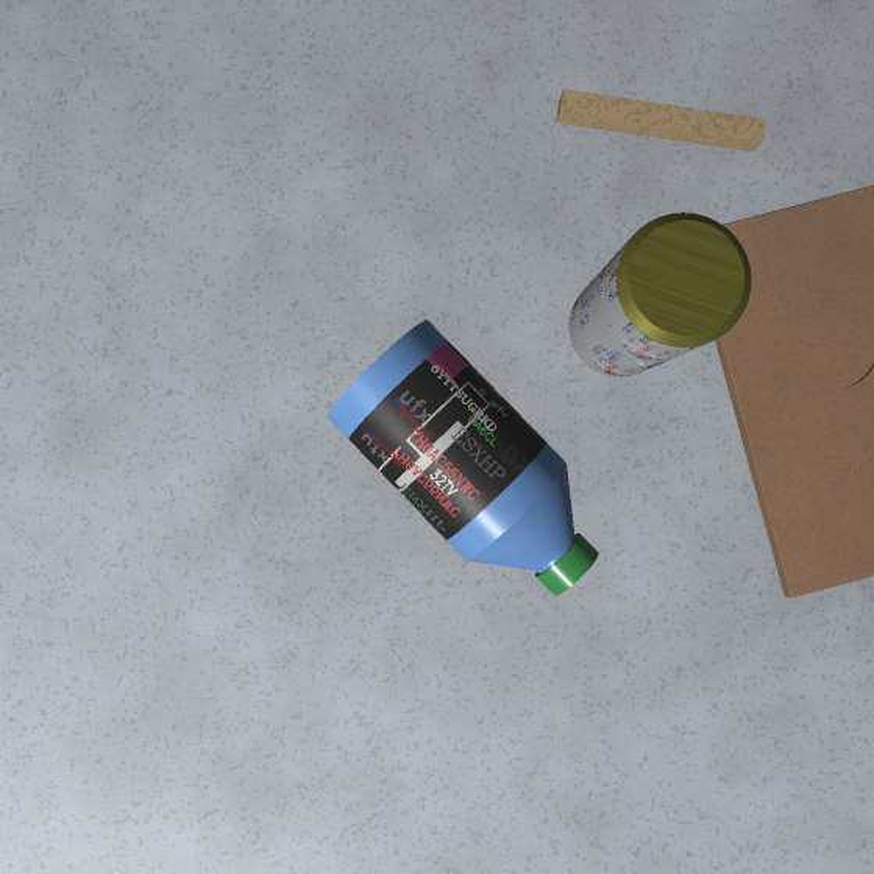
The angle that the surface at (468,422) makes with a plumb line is 69°.
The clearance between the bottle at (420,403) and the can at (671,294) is 1.8 inches.
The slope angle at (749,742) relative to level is 0°.
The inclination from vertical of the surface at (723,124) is 90°.
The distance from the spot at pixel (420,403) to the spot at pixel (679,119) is 8.1 inches.
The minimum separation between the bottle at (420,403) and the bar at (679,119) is 5.1 inches.
